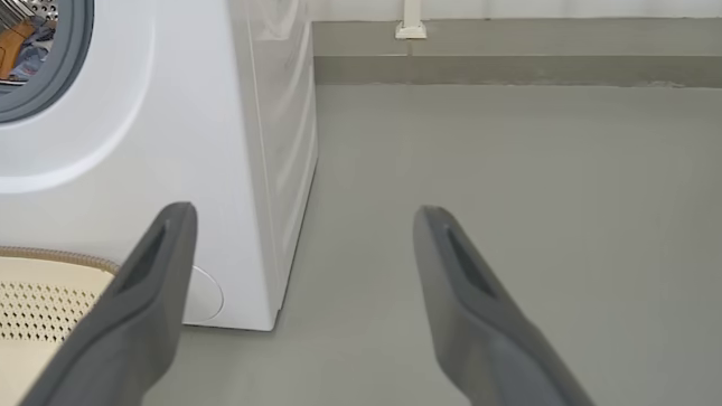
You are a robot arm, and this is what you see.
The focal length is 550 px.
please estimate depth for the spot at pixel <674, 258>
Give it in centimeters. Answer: 76.1
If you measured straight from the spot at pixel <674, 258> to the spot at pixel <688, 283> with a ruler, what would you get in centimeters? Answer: 4.4
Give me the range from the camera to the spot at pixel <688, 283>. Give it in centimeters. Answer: 72.6
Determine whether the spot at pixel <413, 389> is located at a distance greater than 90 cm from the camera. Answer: No.
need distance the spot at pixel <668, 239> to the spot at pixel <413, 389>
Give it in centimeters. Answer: 42.4
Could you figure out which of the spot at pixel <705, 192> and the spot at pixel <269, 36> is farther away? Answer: spot at pixel <705, 192>
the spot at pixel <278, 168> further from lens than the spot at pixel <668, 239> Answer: No.
